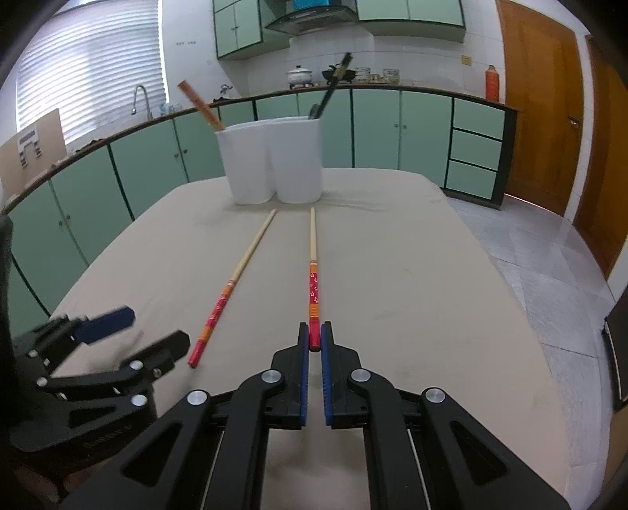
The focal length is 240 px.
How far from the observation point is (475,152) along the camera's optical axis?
4.036 ft

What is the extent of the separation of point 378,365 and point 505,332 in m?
0.111

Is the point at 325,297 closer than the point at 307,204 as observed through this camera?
Yes

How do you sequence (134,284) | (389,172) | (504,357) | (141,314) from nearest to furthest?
(504,357), (141,314), (134,284), (389,172)

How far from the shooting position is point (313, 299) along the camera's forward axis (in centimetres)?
14.9

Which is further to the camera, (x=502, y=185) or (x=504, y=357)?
(x=502, y=185)

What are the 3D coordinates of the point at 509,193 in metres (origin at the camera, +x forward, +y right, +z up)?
(1.626, 1.819, 0.688)

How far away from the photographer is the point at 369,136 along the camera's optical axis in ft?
5.148

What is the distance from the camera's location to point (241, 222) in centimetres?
30.7

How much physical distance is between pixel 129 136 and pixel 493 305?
1.734 m

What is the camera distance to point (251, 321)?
17.8cm

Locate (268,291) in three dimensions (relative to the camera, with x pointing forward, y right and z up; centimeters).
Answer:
(20.3, -3.9, -2.0)

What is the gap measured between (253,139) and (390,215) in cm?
20.6

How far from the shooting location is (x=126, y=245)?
0.994 ft

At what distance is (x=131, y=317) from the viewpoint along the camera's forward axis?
0.511 ft

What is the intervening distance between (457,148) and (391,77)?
699 millimetres

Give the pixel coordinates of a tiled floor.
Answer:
(549,275)

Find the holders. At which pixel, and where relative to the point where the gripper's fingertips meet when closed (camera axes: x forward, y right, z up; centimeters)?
(274,160), offset (17.5, -5.5, 18.3)

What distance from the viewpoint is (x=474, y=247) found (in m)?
0.228
